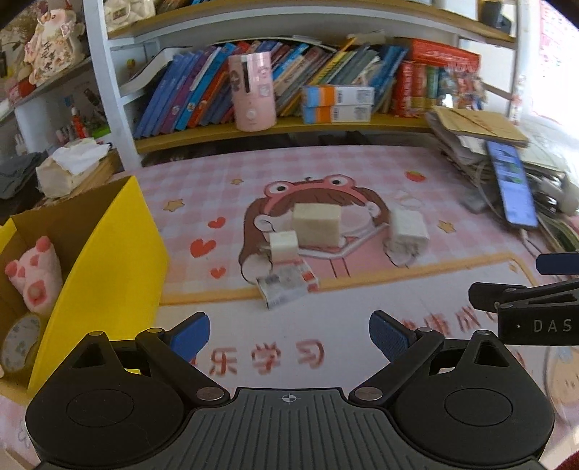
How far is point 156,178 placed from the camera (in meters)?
0.471

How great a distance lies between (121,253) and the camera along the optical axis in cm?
19.3

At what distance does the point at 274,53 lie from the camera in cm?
45.4

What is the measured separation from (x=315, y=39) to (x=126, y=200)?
515mm

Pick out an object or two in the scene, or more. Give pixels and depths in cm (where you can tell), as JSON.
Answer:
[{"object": "yellow box", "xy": [108, 260], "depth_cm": 17.3}, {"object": "beige block", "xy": [317, 227], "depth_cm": 28.8}, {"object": "pink plush toy", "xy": [36, 279]}, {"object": "tabletop", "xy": [362, 169], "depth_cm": 43.8}, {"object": "small barcode packet", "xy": [287, 286], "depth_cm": 24.9}, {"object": "small white plug", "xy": [284, 246], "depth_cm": 27.6}]

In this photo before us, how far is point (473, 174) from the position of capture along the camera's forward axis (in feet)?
1.217

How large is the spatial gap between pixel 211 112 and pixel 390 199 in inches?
17.09

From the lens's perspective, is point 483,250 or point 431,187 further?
point 431,187

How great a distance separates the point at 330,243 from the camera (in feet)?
0.984

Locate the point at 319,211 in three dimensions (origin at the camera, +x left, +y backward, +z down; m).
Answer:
(-0.030, -0.290, -0.042)

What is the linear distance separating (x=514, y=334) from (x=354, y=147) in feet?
1.591

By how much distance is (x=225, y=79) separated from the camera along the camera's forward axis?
0.478m

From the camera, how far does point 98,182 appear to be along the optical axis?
1.539ft

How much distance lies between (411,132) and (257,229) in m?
0.435

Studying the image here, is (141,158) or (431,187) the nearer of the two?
(431,187)

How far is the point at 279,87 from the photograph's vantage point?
513 millimetres

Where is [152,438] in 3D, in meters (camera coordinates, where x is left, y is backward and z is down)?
(0.029, -0.041, 0.040)

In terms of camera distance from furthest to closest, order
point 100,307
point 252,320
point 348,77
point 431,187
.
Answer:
point 348,77 > point 431,187 > point 252,320 > point 100,307
